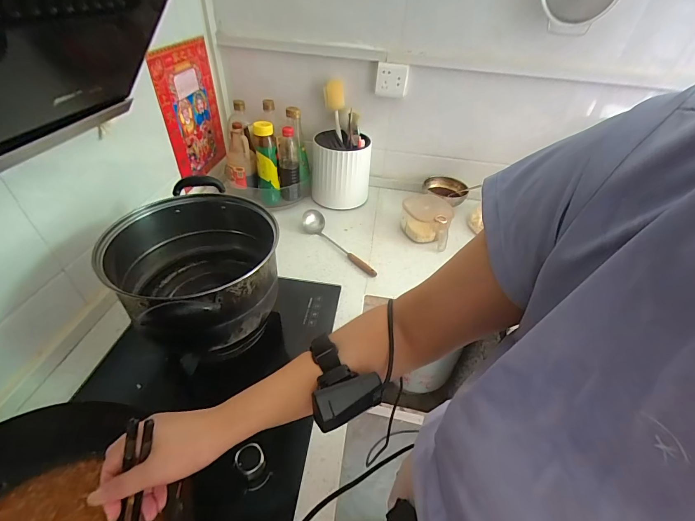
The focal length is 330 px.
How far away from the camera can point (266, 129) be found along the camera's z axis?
0.885m

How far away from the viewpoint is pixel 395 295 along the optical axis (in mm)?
833

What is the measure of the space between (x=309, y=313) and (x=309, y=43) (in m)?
0.686

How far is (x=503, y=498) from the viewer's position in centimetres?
23.4

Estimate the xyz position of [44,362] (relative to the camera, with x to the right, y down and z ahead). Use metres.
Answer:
(-0.558, 0.189, 0.606)

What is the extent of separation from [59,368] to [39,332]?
0.266 ft

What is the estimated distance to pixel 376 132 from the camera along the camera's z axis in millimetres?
1040

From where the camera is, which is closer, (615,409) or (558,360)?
(615,409)

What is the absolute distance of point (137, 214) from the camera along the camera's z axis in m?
0.594

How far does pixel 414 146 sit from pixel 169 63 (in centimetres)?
71.9

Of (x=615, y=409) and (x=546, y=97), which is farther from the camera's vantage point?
(x=546, y=97)

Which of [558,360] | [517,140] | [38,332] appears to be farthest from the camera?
[517,140]

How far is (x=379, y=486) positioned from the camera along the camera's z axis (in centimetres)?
117.3

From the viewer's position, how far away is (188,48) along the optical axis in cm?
81.0

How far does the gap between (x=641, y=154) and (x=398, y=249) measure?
0.785 metres

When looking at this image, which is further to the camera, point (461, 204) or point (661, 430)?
point (461, 204)

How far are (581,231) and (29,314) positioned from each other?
0.814 metres

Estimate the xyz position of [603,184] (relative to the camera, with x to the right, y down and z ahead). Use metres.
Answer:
(0.147, -0.044, 0.188)

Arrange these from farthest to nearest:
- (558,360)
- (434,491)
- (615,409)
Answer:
1. (434,491)
2. (558,360)
3. (615,409)

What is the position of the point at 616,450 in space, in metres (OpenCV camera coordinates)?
(0.148, 0.105, 0.181)

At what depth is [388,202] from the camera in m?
1.160

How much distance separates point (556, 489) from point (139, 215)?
68.2 cm

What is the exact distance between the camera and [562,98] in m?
0.982
